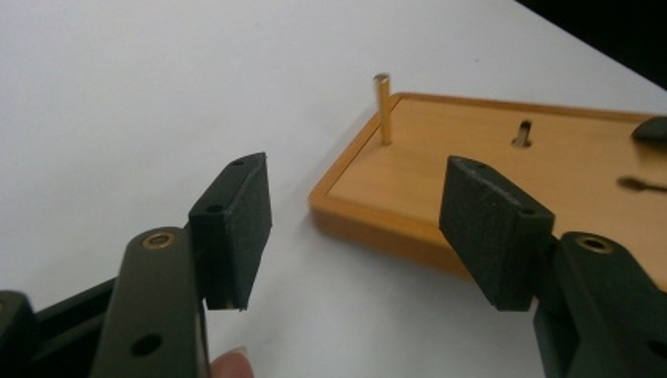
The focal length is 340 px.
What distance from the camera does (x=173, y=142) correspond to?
185 mm

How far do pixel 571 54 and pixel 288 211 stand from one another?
0.418 m

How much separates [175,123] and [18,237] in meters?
0.088

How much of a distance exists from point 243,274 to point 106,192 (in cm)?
12.3

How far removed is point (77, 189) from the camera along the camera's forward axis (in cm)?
15.6

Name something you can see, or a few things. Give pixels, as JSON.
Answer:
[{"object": "thin brass-coloured peg", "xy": [381, 107]}]

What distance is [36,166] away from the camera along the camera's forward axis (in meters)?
0.157

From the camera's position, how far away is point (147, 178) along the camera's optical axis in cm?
16.8

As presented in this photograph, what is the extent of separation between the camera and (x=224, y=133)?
19.7 centimetres

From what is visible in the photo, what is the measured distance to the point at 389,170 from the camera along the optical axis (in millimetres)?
187

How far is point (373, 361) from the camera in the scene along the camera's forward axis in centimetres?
14.7

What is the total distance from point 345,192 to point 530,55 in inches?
12.63

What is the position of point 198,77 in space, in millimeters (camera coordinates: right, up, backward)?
(-86, 71, -218)

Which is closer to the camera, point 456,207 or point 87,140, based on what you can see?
point 456,207

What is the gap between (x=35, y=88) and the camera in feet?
0.593

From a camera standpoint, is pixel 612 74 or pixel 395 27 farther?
pixel 612 74

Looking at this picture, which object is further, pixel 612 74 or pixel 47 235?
pixel 612 74

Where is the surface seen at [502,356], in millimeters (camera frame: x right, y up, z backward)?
(82, -81, -164)
